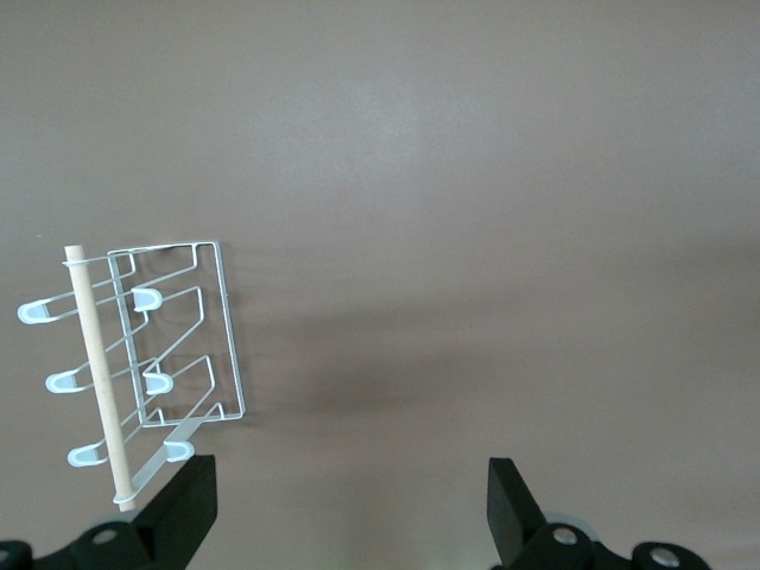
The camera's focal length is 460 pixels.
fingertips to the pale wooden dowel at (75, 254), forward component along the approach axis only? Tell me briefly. 23.0 centimetres along the approach axis.
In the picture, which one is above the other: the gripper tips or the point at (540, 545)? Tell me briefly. In the picture, the gripper tips are above the point at (540, 545).
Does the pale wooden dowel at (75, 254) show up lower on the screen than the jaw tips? No.
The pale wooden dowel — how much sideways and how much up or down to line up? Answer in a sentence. Shift 25.2 centimetres to the left and 7.3 centimetres up.
